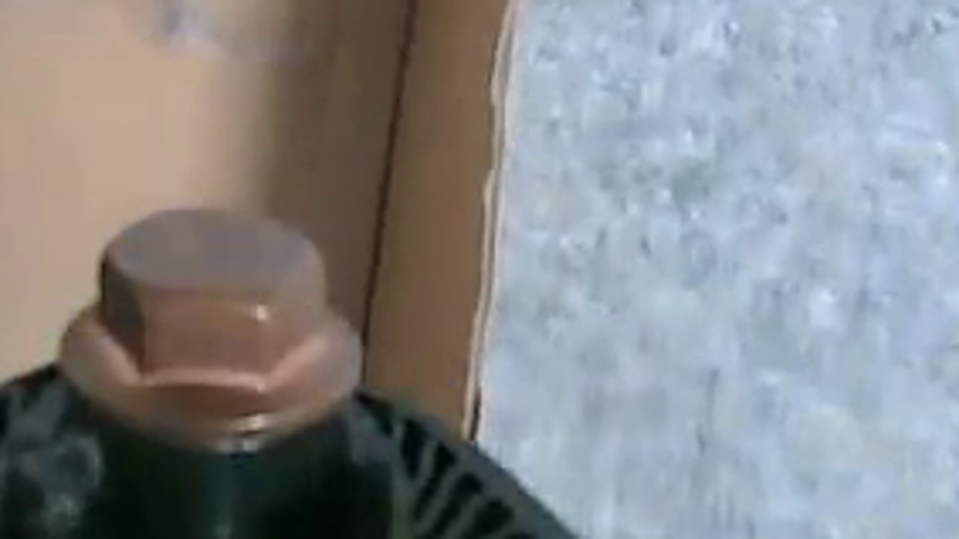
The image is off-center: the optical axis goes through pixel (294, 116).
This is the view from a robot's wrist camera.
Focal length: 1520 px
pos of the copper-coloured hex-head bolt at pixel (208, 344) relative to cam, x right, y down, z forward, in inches (-0.2, 0.6, 4.0)
